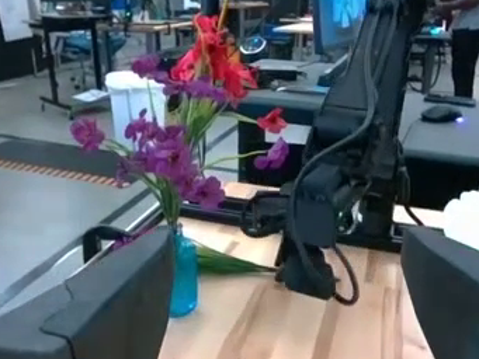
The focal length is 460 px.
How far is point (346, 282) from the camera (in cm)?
65.0
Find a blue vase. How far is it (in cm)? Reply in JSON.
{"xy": [184, 292], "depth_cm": 57.3}
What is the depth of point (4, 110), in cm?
457.0
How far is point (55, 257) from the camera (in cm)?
220.5
